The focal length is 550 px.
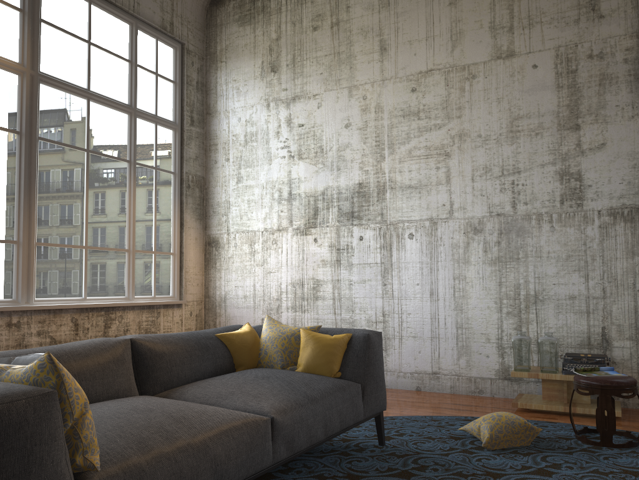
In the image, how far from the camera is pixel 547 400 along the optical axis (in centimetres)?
506

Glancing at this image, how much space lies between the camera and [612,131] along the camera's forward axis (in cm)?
528

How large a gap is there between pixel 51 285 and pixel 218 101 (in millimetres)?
3375

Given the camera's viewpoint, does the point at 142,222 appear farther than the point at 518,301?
Yes

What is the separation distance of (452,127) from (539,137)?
901 millimetres

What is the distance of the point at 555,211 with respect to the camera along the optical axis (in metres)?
5.48

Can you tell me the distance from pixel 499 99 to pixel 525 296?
6.75ft

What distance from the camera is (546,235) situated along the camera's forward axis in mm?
5502

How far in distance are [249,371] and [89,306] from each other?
2.99m

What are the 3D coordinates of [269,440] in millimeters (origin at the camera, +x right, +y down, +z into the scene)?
(-241, 877, 2655)

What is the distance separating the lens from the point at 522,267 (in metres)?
5.59

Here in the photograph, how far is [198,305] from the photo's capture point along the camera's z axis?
7.36 metres

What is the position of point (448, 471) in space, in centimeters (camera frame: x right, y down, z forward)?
(79, 130, 338)

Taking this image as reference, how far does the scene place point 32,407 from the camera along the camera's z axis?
5.31 ft

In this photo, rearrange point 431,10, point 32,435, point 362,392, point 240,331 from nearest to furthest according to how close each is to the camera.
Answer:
point 32,435 < point 362,392 < point 240,331 < point 431,10

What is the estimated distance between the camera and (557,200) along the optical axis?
547cm

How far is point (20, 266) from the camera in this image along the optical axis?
519 cm

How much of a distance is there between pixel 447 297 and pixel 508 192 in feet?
4.11

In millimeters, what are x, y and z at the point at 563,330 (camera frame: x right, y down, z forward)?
(2377, 712, 5395)

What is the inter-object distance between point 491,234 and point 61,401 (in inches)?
188

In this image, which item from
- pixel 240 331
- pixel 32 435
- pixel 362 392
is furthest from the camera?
pixel 240 331

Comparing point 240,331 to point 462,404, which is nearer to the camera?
point 240,331

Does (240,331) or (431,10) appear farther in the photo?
(431,10)
